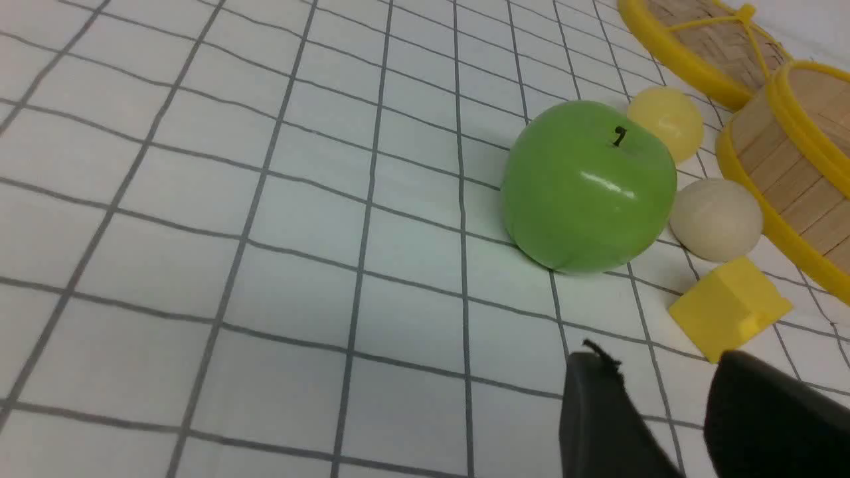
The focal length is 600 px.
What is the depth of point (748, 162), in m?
0.41
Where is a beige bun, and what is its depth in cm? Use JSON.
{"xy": [716, 219], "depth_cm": 33.7}
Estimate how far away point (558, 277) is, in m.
0.29
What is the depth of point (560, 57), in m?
0.45
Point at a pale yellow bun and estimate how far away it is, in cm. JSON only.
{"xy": [666, 121], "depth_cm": 38.2}
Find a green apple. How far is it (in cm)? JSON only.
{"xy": [588, 186], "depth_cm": 25.1}
